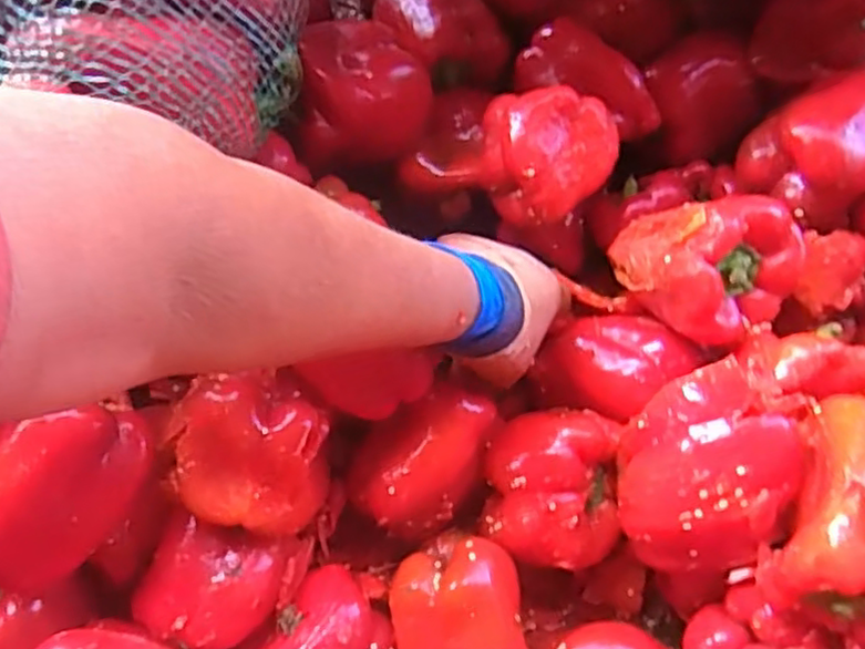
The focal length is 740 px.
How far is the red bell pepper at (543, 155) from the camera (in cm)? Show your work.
Opposite edges: (550, 86), (550, 223)
Real size ≈ 9.1 cm
Apparent size = 223 − 86 = 137 px
Depth = focal length × real size ÷ apparent size = 740 × 9.1 ÷ 137 = 49.2 cm
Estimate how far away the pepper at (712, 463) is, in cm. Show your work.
Opposite edges: (725, 357), (725, 572)
Real size ≈ 12.2 cm
Apparent size = 572 − 357 = 215 px
Depth = focal length × real size ÷ apparent size = 740 × 12.2 ÷ 215 = 42.0 cm
